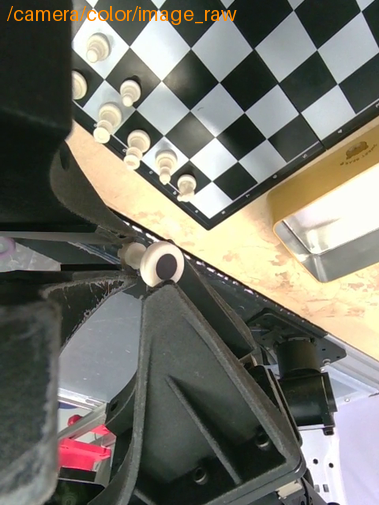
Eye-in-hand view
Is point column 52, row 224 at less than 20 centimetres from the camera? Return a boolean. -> true
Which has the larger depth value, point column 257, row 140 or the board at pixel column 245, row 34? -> point column 257, row 140
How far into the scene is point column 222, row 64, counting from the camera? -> 26.1 centimetres
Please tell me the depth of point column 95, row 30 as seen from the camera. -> 24.9 centimetres
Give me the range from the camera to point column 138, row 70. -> 26.6 centimetres
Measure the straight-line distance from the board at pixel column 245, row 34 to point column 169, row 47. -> 5.4 centimetres
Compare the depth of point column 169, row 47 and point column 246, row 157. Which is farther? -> point column 246, row 157
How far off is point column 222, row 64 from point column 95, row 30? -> 9.3 centimetres
